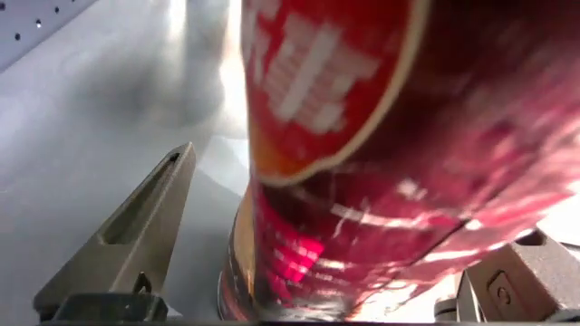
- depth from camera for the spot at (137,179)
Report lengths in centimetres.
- 21.2 centimetres
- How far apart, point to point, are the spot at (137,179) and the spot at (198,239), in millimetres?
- 66 millimetres
